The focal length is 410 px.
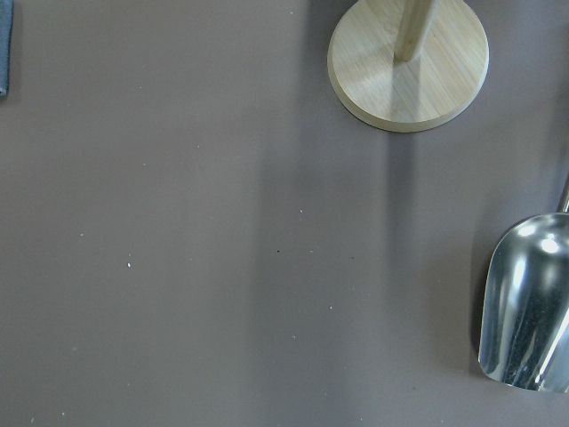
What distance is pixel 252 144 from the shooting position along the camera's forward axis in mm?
408

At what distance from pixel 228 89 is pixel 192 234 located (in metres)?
0.15

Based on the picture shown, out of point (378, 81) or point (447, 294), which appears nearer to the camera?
point (447, 294)

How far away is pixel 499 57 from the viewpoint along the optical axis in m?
0.39

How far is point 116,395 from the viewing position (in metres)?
0.39

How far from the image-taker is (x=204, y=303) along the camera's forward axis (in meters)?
0.39

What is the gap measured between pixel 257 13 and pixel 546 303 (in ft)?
1.26

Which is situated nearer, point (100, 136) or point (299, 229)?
point (299, 229)

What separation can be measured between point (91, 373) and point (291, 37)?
385 millimetres

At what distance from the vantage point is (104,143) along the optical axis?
430 mm

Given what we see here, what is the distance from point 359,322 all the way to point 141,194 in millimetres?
246

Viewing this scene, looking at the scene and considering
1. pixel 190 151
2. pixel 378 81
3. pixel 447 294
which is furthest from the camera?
pixel 190 151

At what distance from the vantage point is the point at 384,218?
38.0cm

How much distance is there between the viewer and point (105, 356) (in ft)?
1.29

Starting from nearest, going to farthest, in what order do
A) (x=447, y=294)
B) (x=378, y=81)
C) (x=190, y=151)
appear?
(x=447, y=294) → (x=378, y=81) → (x=190, y=151)

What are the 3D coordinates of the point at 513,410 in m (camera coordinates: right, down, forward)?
(0.190, 0.166, 0.342)

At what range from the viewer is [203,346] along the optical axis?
1.258 feet

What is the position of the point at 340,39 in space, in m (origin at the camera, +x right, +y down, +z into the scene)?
(0.054, -0.169, 0.402)

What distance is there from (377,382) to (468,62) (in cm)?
30.2

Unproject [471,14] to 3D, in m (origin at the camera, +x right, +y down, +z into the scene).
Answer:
(0.176, -0.187, 0.388)

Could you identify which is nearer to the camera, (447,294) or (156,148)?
(447,294)

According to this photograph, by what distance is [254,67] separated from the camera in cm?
42.1

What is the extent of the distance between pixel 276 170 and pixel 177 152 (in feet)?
0.34
